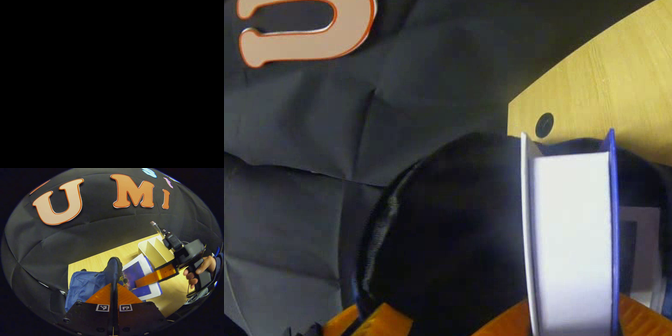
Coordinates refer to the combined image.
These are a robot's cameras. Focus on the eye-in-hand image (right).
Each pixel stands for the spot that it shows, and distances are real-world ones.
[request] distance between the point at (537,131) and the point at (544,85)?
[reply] 11.8 cm
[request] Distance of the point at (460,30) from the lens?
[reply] 41.9 cm
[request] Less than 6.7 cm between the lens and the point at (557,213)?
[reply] no
